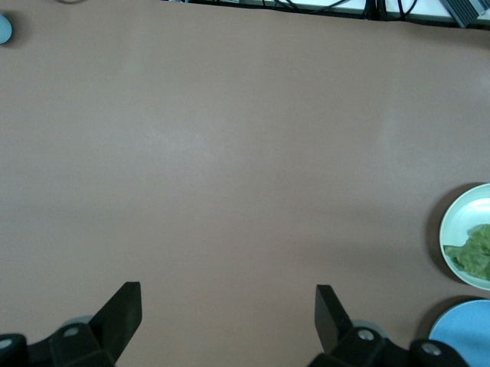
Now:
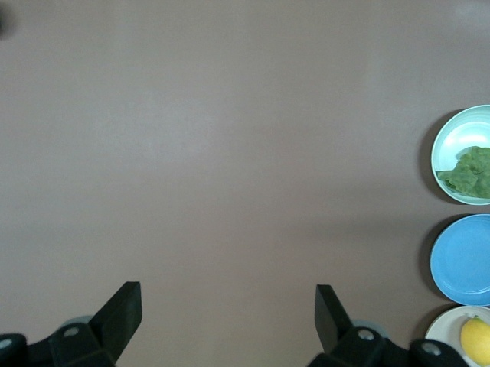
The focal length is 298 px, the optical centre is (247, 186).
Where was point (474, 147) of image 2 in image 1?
[488, 226]
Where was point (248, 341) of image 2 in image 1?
out of view
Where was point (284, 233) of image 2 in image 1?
[271, 288]
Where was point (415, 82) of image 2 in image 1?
[431, 148]
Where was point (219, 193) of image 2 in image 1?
[208, 235]
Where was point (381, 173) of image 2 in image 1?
[384, 238]
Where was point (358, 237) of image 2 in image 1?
[351, 304]
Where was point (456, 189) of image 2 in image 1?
[464, 268]
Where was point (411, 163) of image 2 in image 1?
[418, 232]
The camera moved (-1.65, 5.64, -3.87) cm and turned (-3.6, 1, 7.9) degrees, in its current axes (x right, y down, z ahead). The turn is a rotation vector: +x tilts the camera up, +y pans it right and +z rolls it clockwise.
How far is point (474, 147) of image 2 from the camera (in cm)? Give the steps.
Match in image 1: (488, 226)
Lens distortion: small
With the camera's turn undone = (488, 226) rotated by (3.6, -1, -7.9) degrees = (481, 174)
Shift in y = 174 - 147 = 27 px
Pixels from centre = 174 - 186 = -12 px
Depth = (focal length · move down - pixels from centre · move ahead) / shift = (298 · 5.64 - (-12) · (-3.87)) / 27 = (1680.72 - 46.44) / 27 = 1634.28 / 27 = 60.5 cm
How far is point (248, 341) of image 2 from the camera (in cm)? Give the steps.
Match in image 1: out of view, so can't triangulate
Estimated depth ≈ 66.6 cm
